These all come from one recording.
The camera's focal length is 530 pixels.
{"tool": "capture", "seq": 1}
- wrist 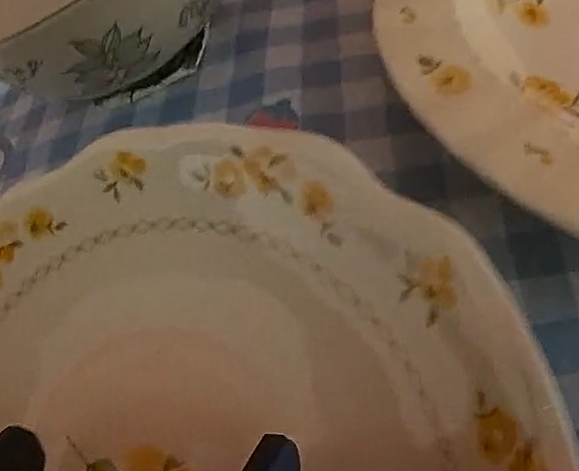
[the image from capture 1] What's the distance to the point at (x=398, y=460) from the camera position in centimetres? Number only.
10.6
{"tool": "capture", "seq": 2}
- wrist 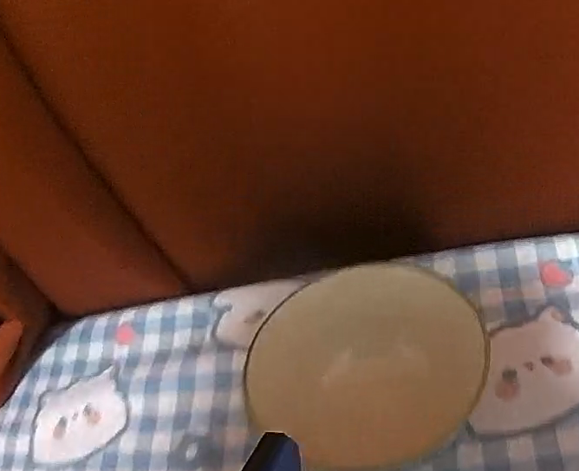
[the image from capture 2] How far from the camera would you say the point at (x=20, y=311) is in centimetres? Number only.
39.6
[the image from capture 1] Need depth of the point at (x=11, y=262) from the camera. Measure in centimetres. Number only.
15.8
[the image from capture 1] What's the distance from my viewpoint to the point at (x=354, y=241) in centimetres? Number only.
11.7
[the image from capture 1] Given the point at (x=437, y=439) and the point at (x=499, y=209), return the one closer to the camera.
point at (x=437, y=439)
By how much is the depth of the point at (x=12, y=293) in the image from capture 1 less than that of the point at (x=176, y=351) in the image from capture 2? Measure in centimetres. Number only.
24.1
